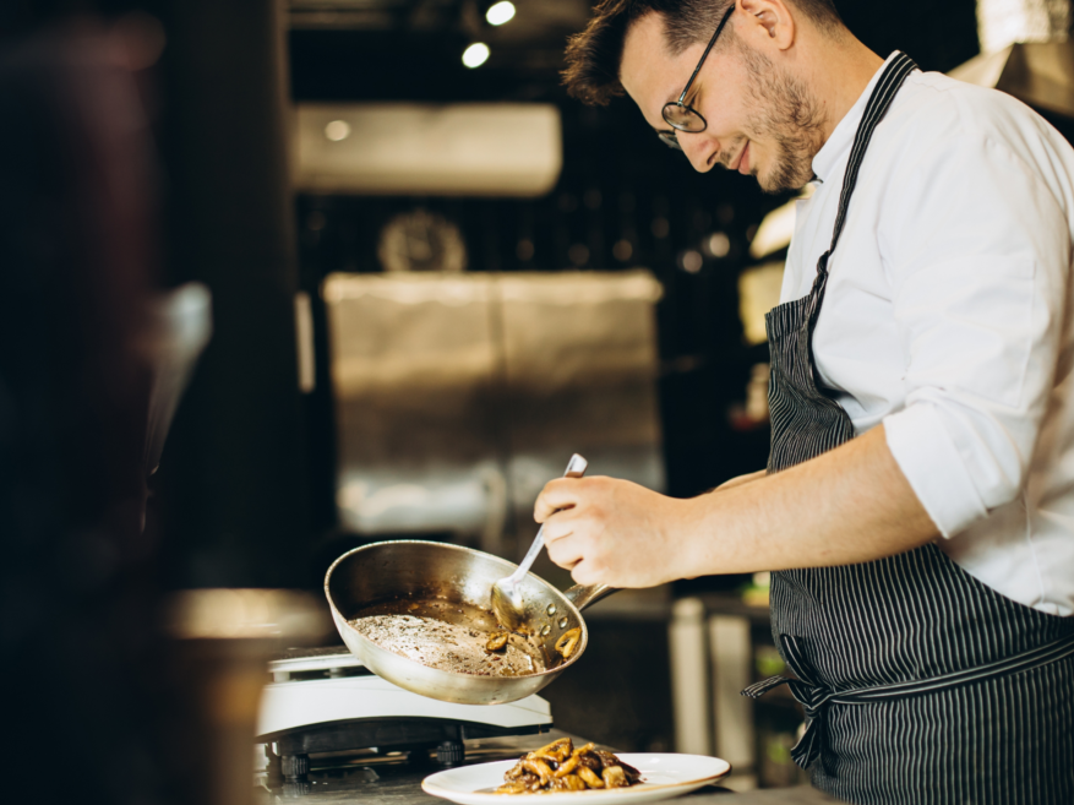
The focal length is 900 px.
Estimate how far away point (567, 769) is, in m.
0.937
